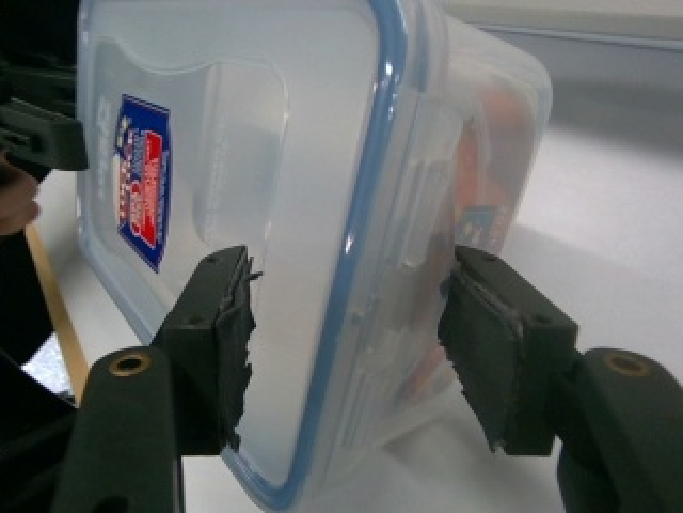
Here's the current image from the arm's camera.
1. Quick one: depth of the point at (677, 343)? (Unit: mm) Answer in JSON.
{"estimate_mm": 134}
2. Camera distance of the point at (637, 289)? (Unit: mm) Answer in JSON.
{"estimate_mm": 145}
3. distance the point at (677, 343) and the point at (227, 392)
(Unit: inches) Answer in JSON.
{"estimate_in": 5.0}
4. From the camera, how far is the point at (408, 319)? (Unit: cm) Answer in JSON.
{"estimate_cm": 9.9}
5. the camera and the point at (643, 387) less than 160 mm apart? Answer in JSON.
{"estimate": true}
